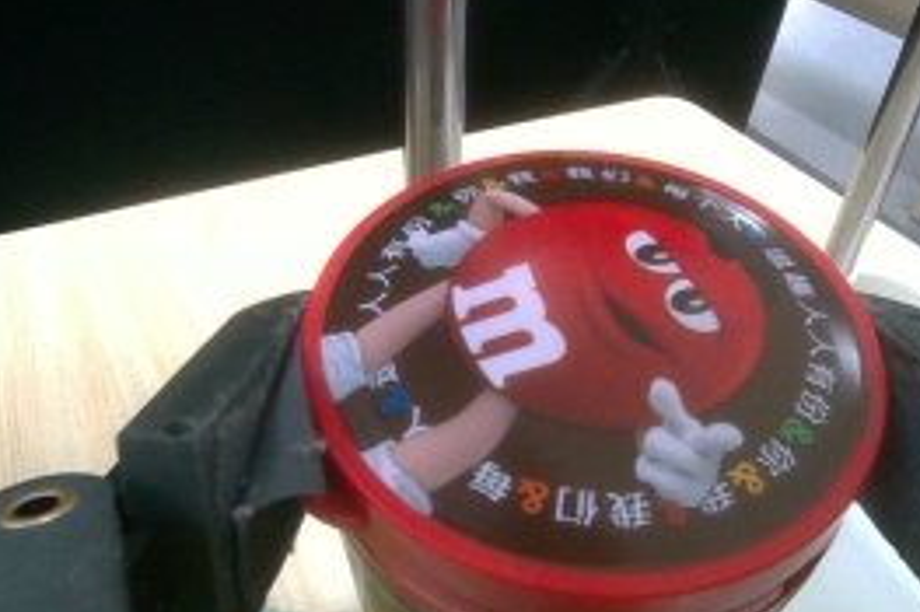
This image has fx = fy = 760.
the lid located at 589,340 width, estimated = 2.3 inches
